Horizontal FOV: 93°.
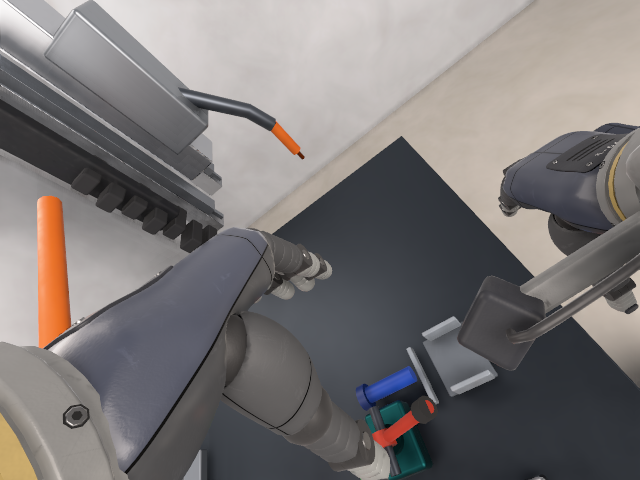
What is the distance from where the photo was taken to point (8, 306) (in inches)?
62.42

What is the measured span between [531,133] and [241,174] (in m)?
2.045

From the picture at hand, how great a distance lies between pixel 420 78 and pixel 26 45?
231.0 cm

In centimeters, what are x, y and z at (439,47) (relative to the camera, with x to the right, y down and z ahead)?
(88.5, -142.5, 223.8)

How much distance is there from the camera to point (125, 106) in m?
1.225

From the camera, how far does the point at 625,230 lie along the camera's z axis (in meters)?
0.113

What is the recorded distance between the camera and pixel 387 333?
2.687 ft

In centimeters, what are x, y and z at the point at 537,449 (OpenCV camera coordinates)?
(39.7, 38.2, 55.2)

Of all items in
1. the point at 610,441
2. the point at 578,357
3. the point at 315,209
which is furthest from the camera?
the point at 315,209

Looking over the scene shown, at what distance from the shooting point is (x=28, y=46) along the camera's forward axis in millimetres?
1034

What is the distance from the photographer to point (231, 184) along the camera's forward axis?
2.603 metres

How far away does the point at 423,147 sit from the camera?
6.978 ft

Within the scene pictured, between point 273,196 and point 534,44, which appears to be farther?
point 273,196

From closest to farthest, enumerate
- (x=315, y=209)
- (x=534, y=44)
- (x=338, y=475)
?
(x=338, y=475)
(x=315, y=209)
(x=534, y=44)

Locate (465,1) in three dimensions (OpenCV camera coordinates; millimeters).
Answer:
(995, -1631, 2068)

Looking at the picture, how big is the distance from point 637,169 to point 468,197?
1803 mm

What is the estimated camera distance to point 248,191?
8.839ft

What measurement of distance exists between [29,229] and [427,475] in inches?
97.00

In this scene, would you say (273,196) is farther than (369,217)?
Yes

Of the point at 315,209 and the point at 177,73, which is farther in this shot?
the point at 177,73

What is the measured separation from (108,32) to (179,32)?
2.850 ft

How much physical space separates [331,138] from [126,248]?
6.171ft

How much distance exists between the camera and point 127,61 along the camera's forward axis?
1.126m
